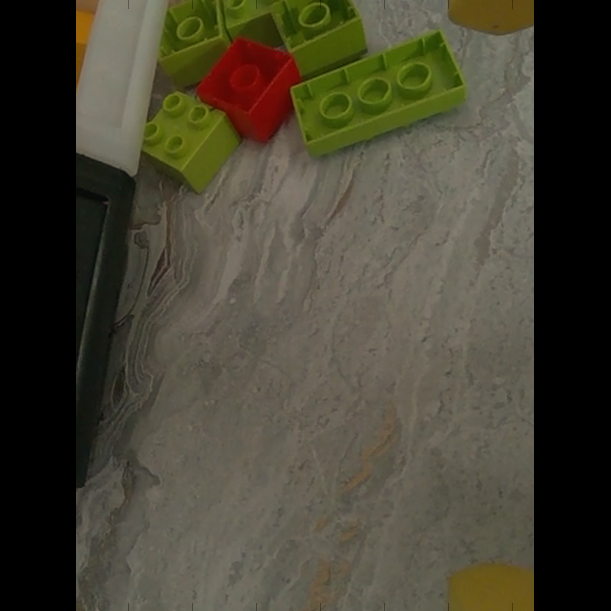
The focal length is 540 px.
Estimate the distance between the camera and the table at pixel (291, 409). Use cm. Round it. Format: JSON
{"estimate_cm": 19}
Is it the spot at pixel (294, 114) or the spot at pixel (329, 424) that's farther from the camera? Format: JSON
{"estimate": "spot at pixel (294, 114)"}
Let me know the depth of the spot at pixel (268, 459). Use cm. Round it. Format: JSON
{"estimate_cm": 19}
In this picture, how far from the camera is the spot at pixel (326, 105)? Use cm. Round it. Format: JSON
{"estimate_cm": 22}
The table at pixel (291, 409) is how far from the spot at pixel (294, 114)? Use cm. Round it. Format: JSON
{"estimate_cm": 13}
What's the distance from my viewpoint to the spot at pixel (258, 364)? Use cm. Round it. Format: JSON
{"estimate_cm": 20}
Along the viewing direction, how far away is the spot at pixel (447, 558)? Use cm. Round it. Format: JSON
{"estimate_cm": 16}
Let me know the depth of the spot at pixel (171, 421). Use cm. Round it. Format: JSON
{"estimate_cm": 20}
